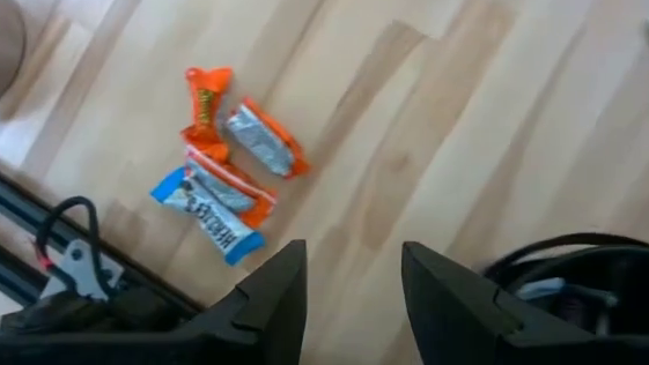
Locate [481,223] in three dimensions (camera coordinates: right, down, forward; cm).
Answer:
(12.0, 3.2, 28.6)

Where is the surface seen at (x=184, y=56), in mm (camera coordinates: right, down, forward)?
(-119, -107, 318)

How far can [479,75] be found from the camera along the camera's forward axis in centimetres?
29.3

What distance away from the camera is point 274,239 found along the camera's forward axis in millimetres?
301

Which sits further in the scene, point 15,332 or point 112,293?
point 112,293

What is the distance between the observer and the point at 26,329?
6.73 inches

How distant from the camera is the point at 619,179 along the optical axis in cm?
27.8

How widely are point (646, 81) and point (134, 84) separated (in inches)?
15.94

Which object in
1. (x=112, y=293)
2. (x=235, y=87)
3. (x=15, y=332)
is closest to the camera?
(x=15, y=332)

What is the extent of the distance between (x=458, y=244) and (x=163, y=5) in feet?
1.035

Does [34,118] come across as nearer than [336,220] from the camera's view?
No

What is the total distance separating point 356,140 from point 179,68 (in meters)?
0.162

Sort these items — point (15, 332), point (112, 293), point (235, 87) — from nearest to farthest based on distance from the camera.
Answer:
point (15, 332), point (112, 293), point (235, 87)

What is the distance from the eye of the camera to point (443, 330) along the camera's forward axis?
7.7 centimetres

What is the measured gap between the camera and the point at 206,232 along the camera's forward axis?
0.306 m

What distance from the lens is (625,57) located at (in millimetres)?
283

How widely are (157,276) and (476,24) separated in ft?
1.075

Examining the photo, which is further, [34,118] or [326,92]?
[34,118]

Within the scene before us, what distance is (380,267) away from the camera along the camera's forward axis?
29.2cm

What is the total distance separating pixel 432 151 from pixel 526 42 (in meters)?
0.111

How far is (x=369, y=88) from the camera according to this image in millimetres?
301

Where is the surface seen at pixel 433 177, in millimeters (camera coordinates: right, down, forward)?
(84, -4, 292)
